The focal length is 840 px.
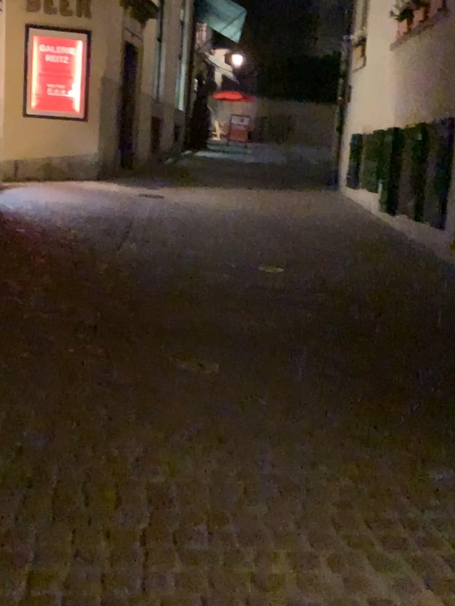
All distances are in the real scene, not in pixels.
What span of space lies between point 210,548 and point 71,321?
2.52m

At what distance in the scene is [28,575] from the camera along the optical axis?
2.28m

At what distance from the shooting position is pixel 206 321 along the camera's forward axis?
16.2 feet

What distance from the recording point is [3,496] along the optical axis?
8.93 ft

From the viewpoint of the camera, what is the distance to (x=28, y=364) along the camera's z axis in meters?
4.01

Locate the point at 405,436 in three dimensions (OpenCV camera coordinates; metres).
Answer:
(0.71, 0.53, 3.43)

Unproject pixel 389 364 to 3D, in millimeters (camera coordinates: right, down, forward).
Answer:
(815, 313, 4329)

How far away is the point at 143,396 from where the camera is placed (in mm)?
3723

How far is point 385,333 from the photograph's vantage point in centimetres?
488

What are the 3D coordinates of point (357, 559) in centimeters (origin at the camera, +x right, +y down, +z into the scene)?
(37, 73, 246)

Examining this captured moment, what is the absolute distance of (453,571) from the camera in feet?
7.97

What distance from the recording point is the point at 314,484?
2944mm

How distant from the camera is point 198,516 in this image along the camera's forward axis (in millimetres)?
2671

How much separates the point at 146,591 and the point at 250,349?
232 centimetres
